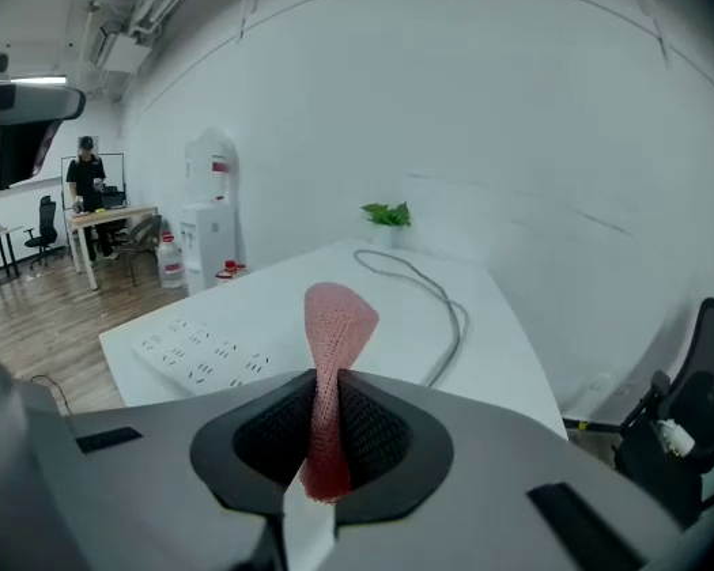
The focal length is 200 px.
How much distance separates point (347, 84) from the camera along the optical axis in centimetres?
68.7

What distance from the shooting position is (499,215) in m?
0.699

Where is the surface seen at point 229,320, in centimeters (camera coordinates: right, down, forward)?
(-20.4, 5.9, 29.5)

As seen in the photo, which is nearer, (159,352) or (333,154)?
(159,352)

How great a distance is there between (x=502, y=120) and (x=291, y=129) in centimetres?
95.8

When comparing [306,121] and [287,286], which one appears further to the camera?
[306,121]

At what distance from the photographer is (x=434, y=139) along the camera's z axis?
67.8 cm

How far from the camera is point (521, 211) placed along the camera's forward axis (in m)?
0.662

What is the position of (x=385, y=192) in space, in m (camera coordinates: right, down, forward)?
(0.127, -0.394, 0.826)

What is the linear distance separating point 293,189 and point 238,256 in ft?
2.269

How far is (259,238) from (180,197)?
120.9cm

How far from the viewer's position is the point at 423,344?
1.014 feet

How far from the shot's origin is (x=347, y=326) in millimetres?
121

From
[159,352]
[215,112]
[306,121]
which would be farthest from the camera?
[215,112]

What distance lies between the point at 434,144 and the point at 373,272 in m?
0.585

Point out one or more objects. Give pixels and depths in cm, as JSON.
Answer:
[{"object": "pink cloth", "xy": [339, 325], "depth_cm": 12.0}]

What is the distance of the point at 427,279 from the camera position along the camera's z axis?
569mm

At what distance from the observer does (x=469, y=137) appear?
2.068 feet
